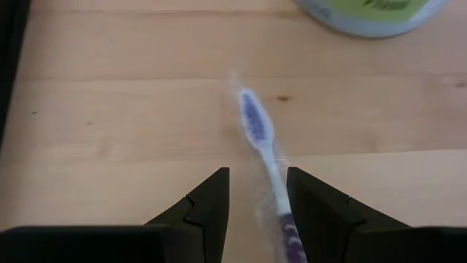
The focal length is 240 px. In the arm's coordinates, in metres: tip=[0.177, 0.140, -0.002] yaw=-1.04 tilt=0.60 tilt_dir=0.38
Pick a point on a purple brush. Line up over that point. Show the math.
Purple brush: at (257, 123)
Where the gripper would land: (254, 176)
Offset right in the image ~ 0.002 m
Offset up in the image ~ 0.027 m
Image right, in the arm's axes = (cos(yaw), sin(yaw)) = (cos(-1.04), sin(-1.04)) = (0.506, -0.862)
Image up, in the arm's axes = (-sin(yaw), cos(yaw)) = (0.862, 0.506)
Move = offset right * image right + offset up * image up = 0.002 * (0.506, -0.862) + 0.027 * (0.862, 0.506) = (0.024, 0.012) m
New position = tip + move = (0.177, 0.140) + (0.024, 0.012) = (0.201, 0.152) m
Distance to move = sqrt(0.024**2 + 0.012**2) = 0.027 m
Already lined up (within 0.02 m)? 0.027 >= 0.02, so no
